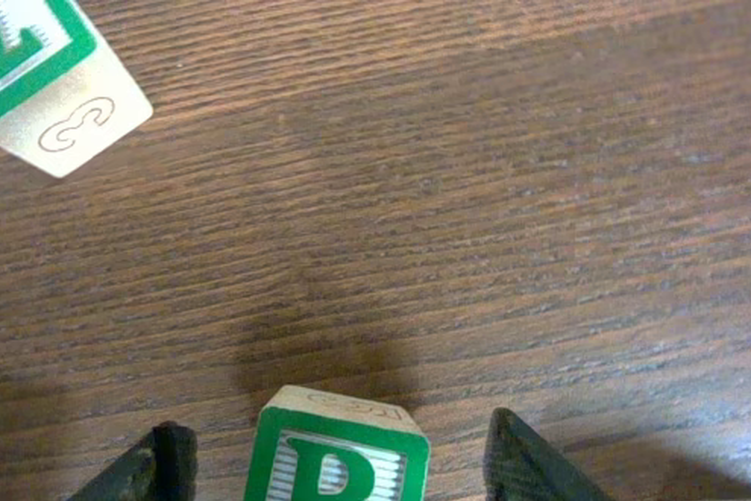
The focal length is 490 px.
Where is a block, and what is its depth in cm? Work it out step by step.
Position in the image: (340, 460)
Edge pixels: (250, 463), (422, 495)
Size in the image = sqrt((422 - 250)^2 + (495 - 463)^2) = 175 px
Physical size ≈ 2.9 cm
Depth = focal length * physical size / size in the image = 490 * 2.9 / 175 = 8.1 cm
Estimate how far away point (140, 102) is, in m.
0.128
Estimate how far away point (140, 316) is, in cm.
13.0
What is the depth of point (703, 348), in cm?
12.2
